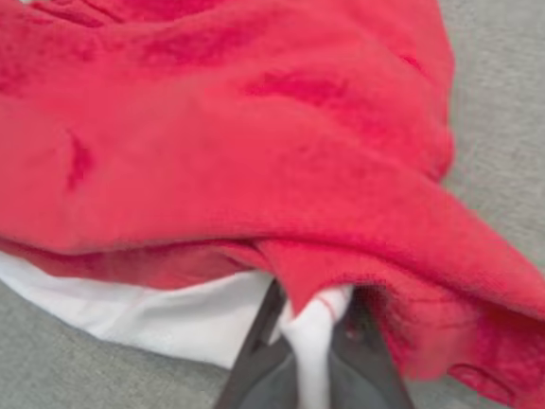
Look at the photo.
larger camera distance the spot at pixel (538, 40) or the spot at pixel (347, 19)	The spot at pixel (538, 40).
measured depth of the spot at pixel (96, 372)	6.5 inches.
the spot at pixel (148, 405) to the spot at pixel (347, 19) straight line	5.6 inches.
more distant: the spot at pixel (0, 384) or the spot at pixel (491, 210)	The spot at pixel (0, 384).
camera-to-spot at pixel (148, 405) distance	6.0 inches.
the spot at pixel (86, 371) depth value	6.6 inches.
